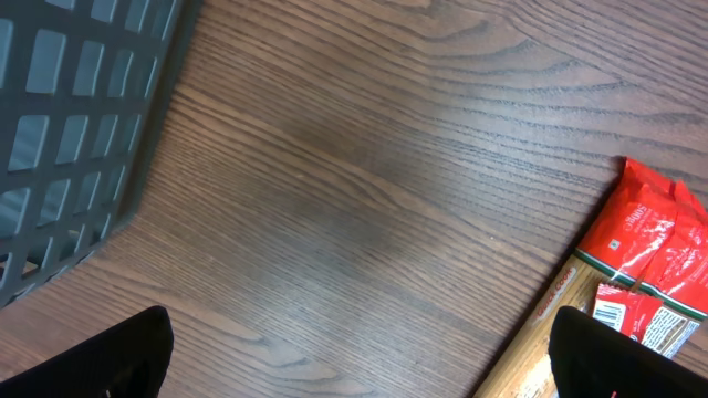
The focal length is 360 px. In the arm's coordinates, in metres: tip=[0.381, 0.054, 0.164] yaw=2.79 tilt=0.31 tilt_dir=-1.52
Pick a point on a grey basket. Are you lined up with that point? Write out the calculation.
Grey basket: at (90, 77)
Spot straight below the gripper: (383, 206)
Gap right in the image ≈ -0.138 m
Gap up in the image ≈ 0.077 m
Image right, in the arm's axes = (cos(yaw), sin(yaw)) = (cos(2.79), sin(2.79)) = (-0.939, 0.344)
Image up, in the arm's axes = (-sin(yaw), cos(yaw)) = (-0.344, -0.939)
Move = gap right × image right + gap up × image up = -0.138 × (-0.939, 0.344) + 0.077 × (-0.344, -0.939) = (0.103, -0.120) m
Target = tip + move = (0.381, 0.054) + (0.103, -0.120) = (0.484, -0.066) m
Distance to move = √(0.103² + (-0.120)²) = 0.158 m
Lined up (within 0.02 m)? 0.158 ≥ 0.02, so no
